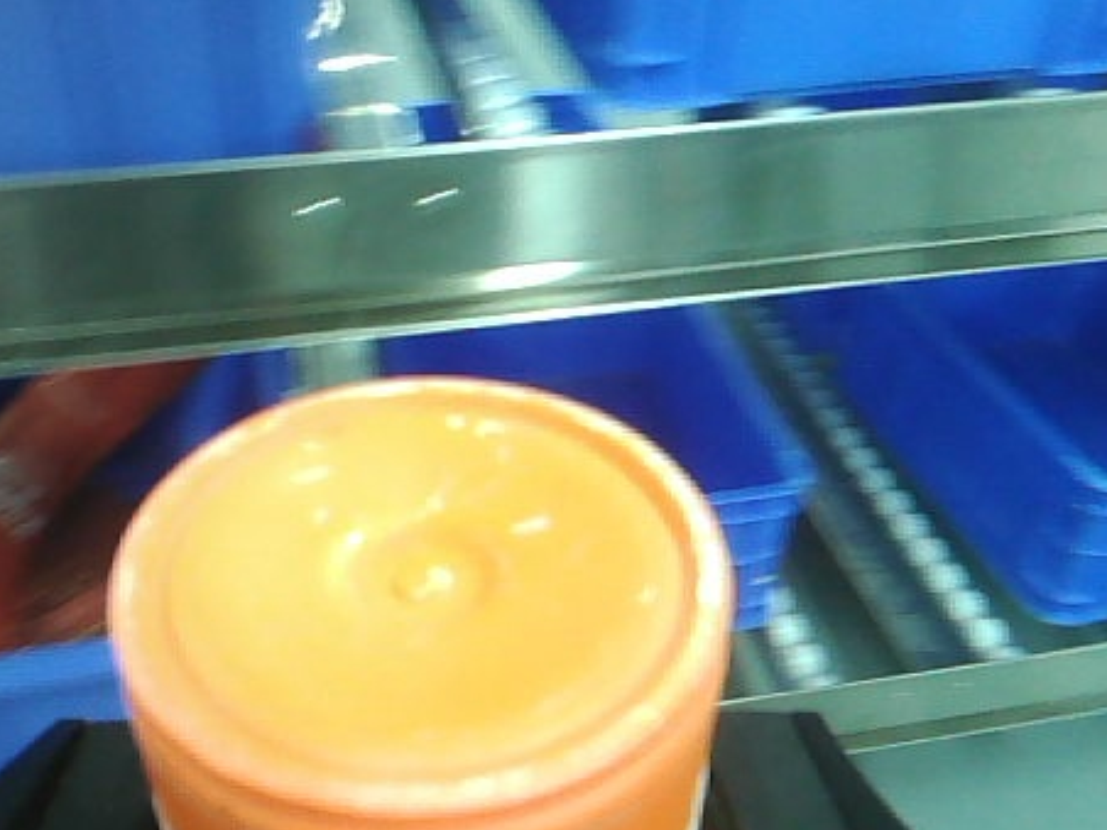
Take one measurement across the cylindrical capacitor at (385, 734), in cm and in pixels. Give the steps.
True size ≈ 4.2 cm
Edge pixels: (135, 734), (713, 734)
Apparent size = 713 - 135 = 578 px
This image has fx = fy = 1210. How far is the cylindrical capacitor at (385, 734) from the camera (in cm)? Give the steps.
Distance = focal length · true size / apparent size = 1210 · 4.2 / 578 = 8.8 cm
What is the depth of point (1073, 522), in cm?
111.2
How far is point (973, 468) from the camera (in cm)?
117.6
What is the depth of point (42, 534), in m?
1.215
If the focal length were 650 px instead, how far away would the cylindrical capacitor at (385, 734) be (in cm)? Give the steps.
Distance = focal length · true size / apparent size = 650 · 4.2 / 578 = 4.7 cm
